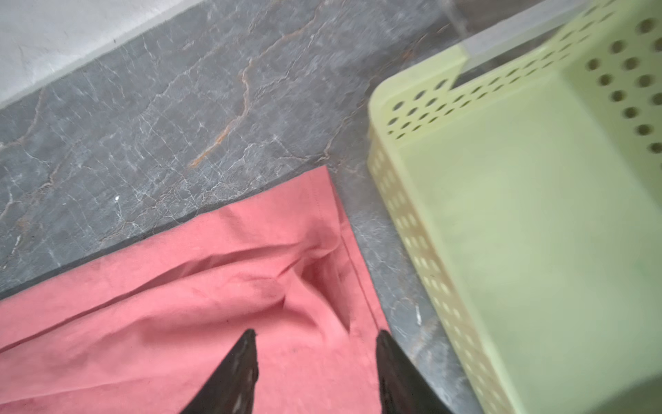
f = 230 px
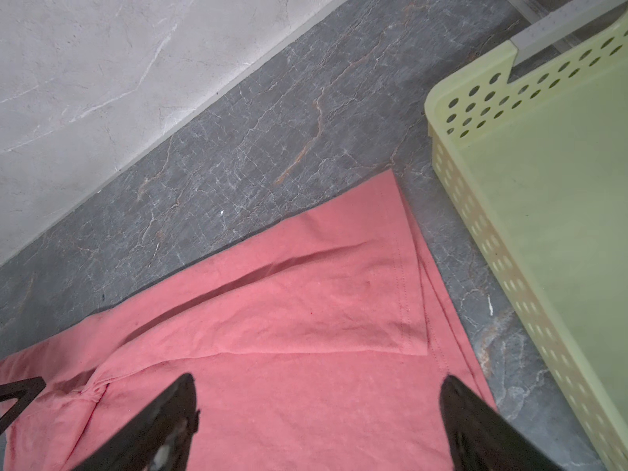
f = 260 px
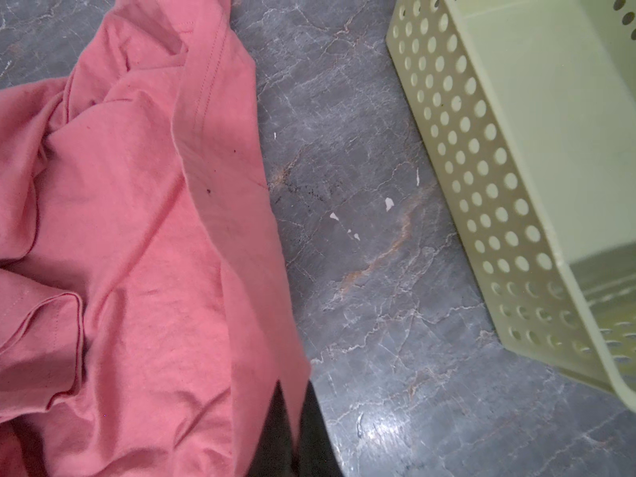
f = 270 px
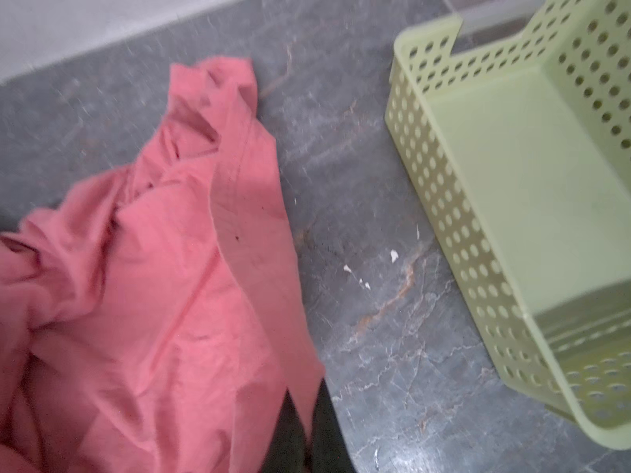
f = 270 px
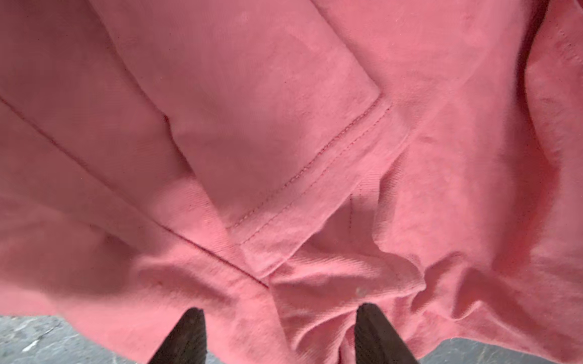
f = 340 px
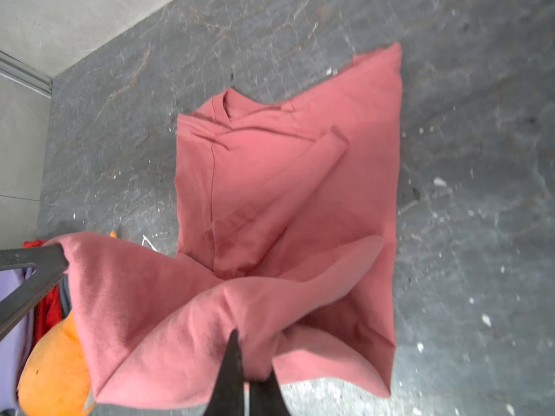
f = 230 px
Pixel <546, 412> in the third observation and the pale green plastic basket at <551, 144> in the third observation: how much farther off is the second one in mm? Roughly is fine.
The pale green plastic basket at <551, 144> in the third observation is farther by 35 millimeters.
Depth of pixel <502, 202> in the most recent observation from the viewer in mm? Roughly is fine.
I'd estimate 205 millimeters.
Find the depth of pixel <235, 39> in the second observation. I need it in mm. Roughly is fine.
Estimated at 363 millimeters.
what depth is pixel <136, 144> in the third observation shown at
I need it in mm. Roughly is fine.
It's 200 millimeters away.
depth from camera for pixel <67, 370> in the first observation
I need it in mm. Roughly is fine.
I'd estimate 211 millimeters.
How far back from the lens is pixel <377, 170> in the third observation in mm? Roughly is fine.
Approximately 234 millimeters.
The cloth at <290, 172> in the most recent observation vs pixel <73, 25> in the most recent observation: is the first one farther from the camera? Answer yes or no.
No.
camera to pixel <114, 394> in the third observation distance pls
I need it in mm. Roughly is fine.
It's roughly 185 millimeters from the lens.
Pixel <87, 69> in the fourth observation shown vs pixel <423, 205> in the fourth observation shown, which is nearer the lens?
It's pixel <423, 205> in the fourth observation shown.
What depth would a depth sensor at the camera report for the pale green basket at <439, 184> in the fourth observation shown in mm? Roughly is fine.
Approximately 221 millimeters.
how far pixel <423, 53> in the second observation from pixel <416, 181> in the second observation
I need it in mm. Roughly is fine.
Around 137 millimeters.
